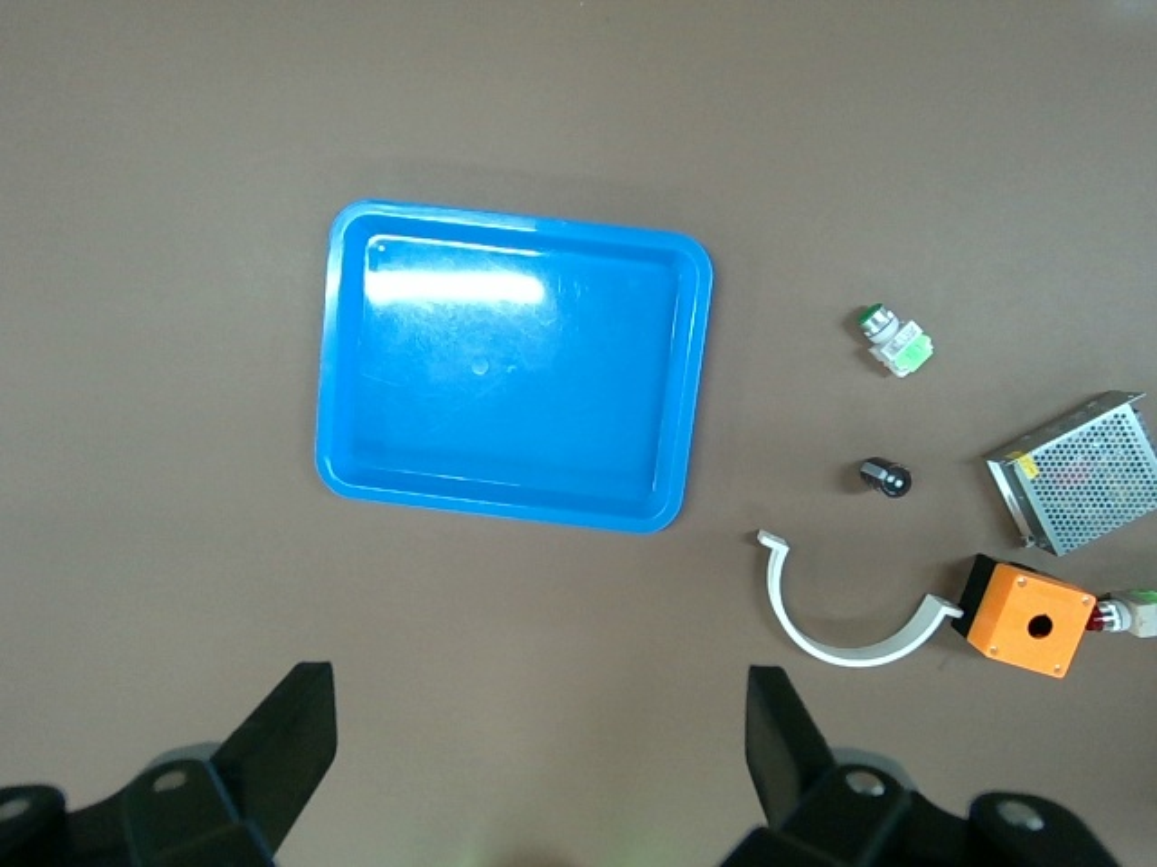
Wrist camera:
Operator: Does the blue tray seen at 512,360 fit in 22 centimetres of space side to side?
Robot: Nope.
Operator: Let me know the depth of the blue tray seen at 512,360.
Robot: 64.2 centimetres.
